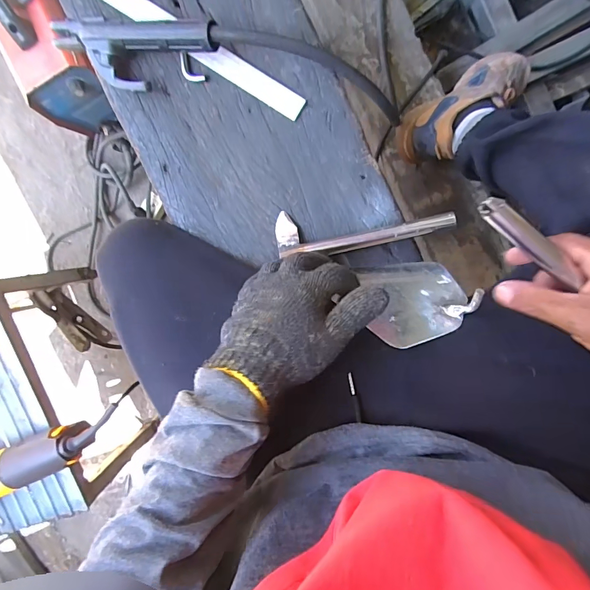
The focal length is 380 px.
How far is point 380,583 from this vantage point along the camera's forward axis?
0.569 ft

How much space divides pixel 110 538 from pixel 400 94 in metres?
0.76

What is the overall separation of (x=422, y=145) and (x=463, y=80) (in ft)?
0.47

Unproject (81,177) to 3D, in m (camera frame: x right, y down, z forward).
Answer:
(-0.495, -0.273, 0.892)

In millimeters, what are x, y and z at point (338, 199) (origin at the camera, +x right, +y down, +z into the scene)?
(50, -110, 440)

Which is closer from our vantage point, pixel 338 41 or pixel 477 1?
pixel 338 41

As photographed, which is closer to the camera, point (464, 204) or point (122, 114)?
point (122, 114)

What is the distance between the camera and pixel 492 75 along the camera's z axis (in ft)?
2.06

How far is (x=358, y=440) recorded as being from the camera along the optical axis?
0.33 m

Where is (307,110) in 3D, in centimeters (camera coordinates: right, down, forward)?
(1.4, -20.7, 43.1)

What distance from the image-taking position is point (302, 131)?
0.43 m

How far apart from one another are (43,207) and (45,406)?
0.57 m

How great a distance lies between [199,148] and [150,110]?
0.07 metres

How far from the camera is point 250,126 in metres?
0.44

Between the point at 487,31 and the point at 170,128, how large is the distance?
842 mm

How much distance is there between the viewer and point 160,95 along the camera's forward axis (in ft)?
1.47

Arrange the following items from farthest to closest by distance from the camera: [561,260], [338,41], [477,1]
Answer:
[477,1] → [338,41] → [561,260]

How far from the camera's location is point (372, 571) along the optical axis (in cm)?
17.6

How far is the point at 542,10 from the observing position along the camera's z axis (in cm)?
80.9

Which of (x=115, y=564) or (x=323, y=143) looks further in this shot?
(x=323, y=143)

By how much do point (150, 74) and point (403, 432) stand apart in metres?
0.47

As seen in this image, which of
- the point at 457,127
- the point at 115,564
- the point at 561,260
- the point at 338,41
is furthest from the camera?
the point at 338,41

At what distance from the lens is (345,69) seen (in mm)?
435
